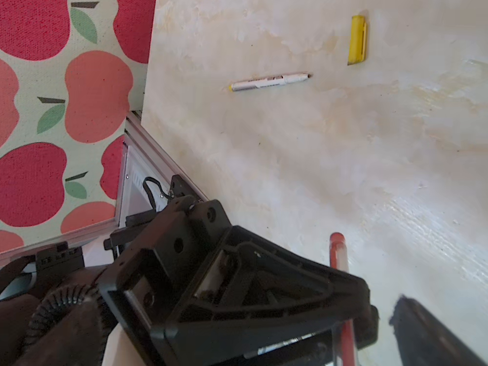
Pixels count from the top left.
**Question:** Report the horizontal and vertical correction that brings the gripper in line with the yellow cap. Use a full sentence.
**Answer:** Centering the claw on the yellow cap means moving it 102 millimeters to the right and 24 millimeters up.

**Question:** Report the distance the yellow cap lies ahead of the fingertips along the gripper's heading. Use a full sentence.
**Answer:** Ignoring sideways offset, the yellow cap is ahead of the fingertips along the gripper's axis by 244 millimeters.

